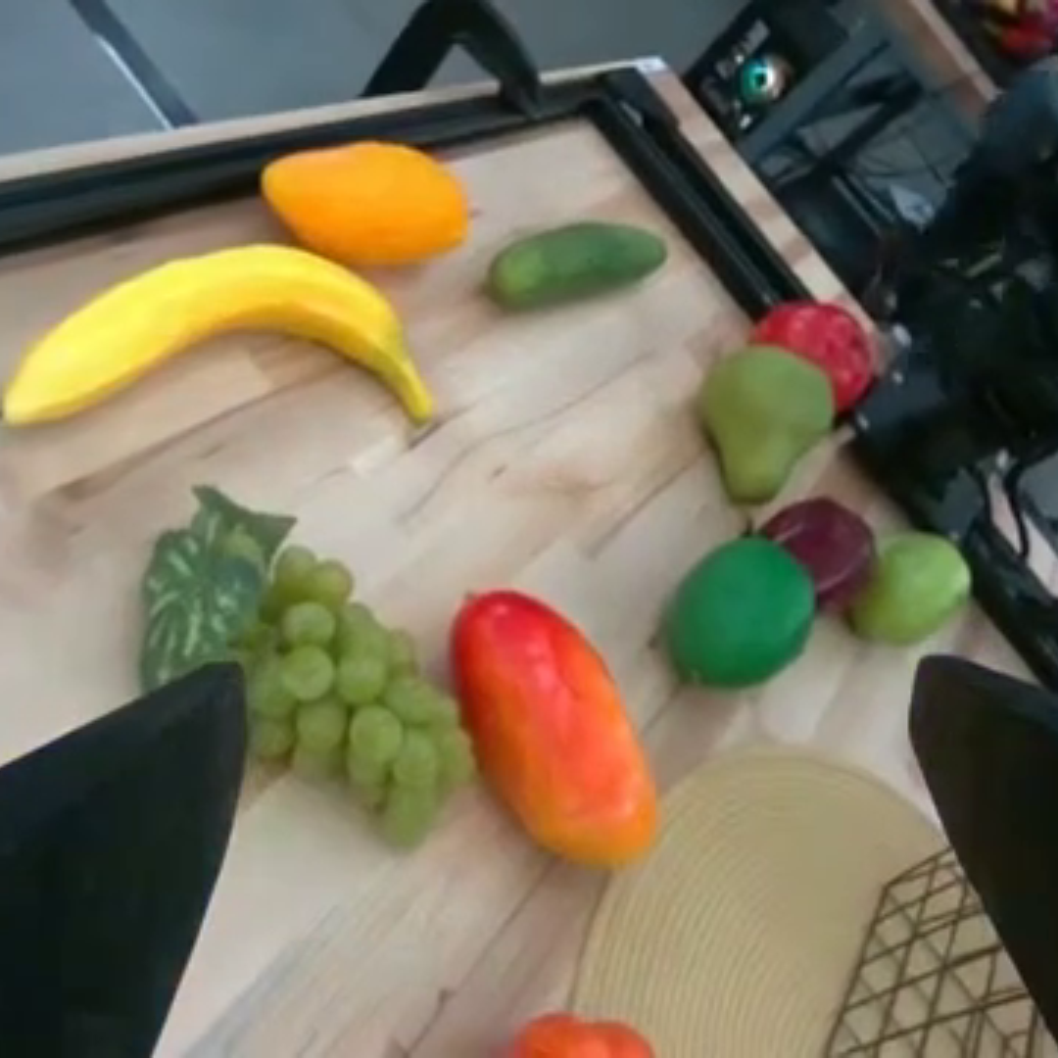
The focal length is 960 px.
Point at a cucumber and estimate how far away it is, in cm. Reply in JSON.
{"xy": [574, 263], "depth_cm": 55.6}
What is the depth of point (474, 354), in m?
0.516
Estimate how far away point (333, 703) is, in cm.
32.4
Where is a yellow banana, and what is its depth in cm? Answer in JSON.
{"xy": [254, 289], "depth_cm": 39.9}
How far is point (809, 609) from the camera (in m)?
0.484
